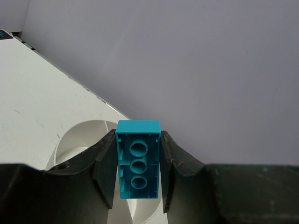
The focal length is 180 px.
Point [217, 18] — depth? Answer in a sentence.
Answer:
The range from the camera to point [217, 18] is 382 mm.
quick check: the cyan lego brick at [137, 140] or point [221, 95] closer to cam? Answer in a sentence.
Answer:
Of the two, the cyan lego brick at [137, 140] and point [221, 95], the one nearest the camera is the cyan lego brick at [137, 140].
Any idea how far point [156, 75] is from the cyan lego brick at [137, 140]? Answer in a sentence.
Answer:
The estimated distance from the cyan lego brick at [137, 140] to point [156, 75] is 352 mm.
